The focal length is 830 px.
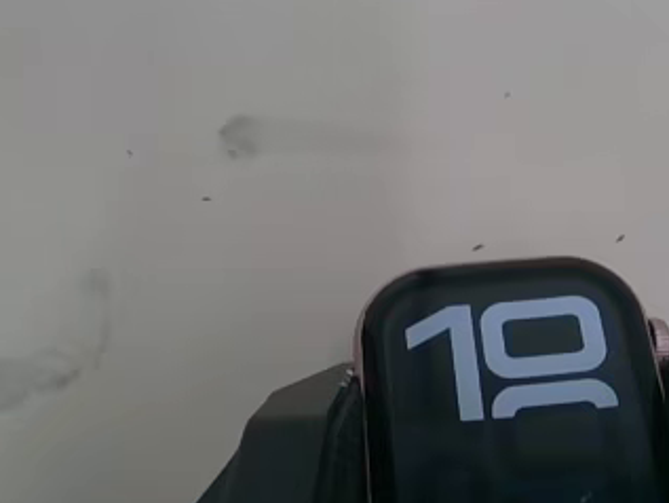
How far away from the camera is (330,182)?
0.127m

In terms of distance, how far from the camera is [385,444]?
0.090 meters

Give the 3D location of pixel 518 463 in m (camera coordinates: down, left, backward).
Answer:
(0.023, -0.020, -0.086)

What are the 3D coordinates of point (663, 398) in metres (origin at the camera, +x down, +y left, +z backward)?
(0.017, -0.037, -0.089)

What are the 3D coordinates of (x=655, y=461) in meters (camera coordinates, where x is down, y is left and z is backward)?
(0.023, -0.035, -0.086)

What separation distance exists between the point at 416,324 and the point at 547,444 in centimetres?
2.0

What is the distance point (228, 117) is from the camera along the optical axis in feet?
0.440

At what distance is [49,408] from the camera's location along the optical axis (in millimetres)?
115

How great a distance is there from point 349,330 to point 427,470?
34mm

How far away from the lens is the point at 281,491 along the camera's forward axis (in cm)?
6.9

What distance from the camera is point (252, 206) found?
0.413 feet

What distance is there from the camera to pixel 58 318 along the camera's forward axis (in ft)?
0.397

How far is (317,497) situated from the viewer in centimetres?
6.8

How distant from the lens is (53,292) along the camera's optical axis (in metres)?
0.122
